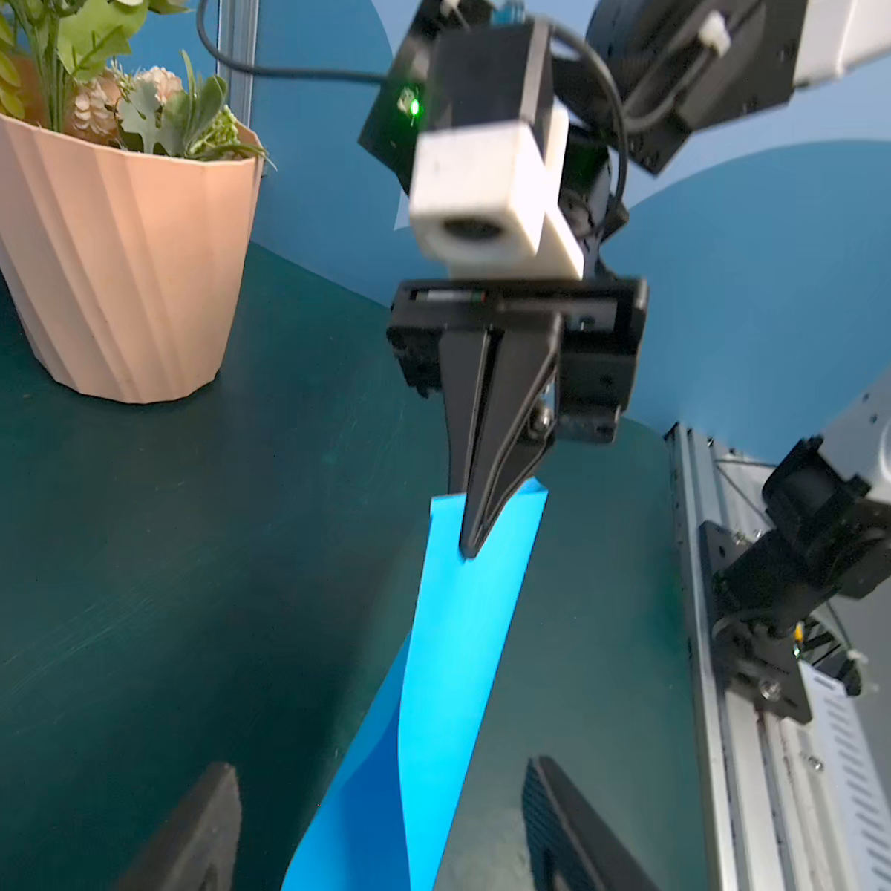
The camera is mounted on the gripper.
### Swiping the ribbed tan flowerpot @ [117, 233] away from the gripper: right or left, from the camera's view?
left

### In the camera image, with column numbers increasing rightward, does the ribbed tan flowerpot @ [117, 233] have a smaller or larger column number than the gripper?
smaller

